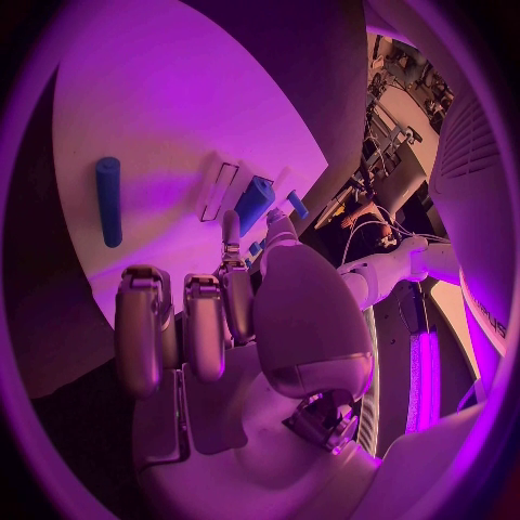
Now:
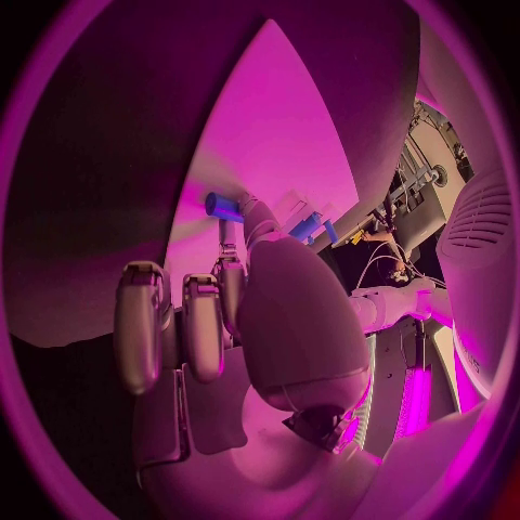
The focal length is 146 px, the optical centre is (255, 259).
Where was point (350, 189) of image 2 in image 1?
[311, 147]
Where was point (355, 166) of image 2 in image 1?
[308, 111]
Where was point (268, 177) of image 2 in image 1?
[162, 142]
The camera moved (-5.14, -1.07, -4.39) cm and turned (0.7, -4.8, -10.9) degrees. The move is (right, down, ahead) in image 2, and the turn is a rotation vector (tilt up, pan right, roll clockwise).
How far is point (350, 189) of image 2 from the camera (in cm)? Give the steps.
Same point in image 1: (311, 147)
Lens distortion: too large to triangulate
Estimated depth ≈ 22.6 cm
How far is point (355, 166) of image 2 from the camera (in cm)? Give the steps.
Same point in image 1: (308, 111)
Lens distortion: too large to triangulate
Estimated depth ≈ 16.7 cm
